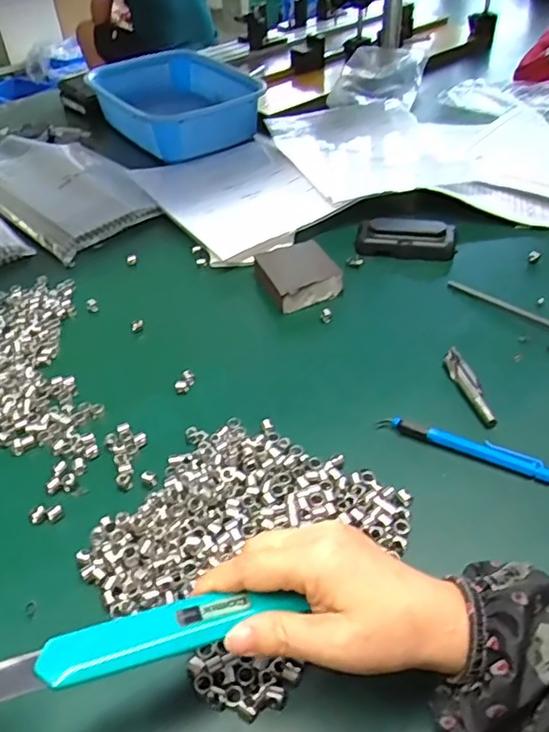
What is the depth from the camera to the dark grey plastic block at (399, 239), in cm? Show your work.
Edges: (356, 235), (456, 242)
Real span parallel to the image plane ≈ 10.9 cm
Apparent span = sqrt((456 - 356)^2 + (242 - 235)^2) = 100 px
Focal length ≈ 580 px
Depth = focal length * real span / apparent span = 580 * 10.9 / 100 = 63.2 cm
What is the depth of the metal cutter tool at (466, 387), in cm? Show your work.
Edges: (446, 353), (496, 423)
Real span parallel to the image plane ≈ 7.0 cm
Apparent span = sqrt((496 - 446)^2 + (423 - 353)^2) = 86 px
Depth = focal length * real span / apparent span = 580 * 7.0 / 86 = 47.2 cm
